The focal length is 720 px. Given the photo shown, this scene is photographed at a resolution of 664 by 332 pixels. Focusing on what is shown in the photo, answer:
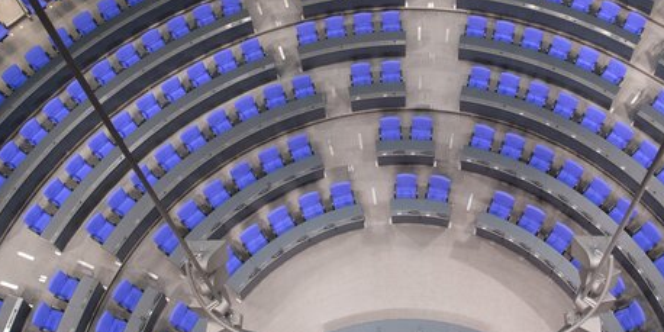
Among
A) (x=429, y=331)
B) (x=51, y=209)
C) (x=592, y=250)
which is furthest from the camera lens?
(x=51, y=209)

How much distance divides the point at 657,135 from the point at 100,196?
13.0 meters

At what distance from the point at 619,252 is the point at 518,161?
9.72ft

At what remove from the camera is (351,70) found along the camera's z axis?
1774 cm

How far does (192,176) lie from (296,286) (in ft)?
11.7

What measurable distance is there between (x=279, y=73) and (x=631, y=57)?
891 cm

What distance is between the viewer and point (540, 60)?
17.1 m

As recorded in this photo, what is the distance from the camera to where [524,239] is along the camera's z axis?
15.4m

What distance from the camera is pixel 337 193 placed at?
16.4m

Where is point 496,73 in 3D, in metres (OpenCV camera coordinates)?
(4.17, -2.35, 17.89)

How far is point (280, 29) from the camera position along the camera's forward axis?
18999 mm

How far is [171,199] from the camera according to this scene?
1704cm

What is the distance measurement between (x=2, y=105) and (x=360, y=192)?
879 cm

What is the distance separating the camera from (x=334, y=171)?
17.3 meters

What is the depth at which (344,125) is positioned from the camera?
17.8 meters

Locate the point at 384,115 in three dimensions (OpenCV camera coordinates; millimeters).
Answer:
(1325, -1261, 17833)

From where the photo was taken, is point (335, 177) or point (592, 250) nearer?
point (592, 250)

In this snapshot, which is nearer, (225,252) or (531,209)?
(225,252)

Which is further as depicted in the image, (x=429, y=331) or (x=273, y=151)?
(x=273, y=151)

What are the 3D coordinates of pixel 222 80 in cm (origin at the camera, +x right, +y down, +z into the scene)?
(-264, -210, 1786)

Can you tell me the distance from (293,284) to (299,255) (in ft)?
2.22

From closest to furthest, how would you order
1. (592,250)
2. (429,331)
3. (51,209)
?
(592,250) → (429,331) → (51,209)

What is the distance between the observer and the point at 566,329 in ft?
36.1
